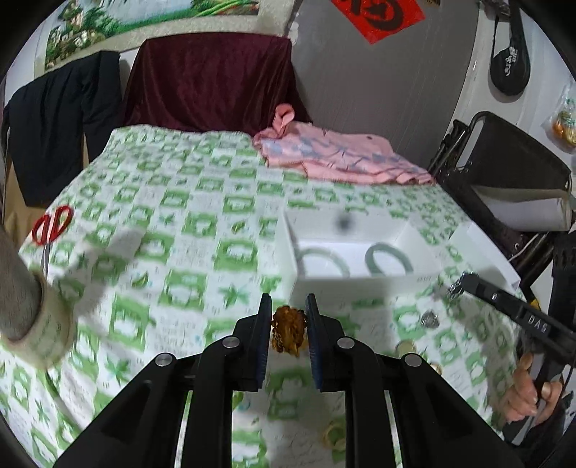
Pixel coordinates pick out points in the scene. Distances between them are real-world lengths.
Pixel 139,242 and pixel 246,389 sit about 227 millimetres from each other.
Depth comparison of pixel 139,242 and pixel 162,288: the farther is pixel 139,242.
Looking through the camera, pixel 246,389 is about 61 millimetres away.
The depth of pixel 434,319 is 219 millimetres.
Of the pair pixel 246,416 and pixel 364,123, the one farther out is pixel 364,123.
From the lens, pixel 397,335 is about 198 millimetres away.
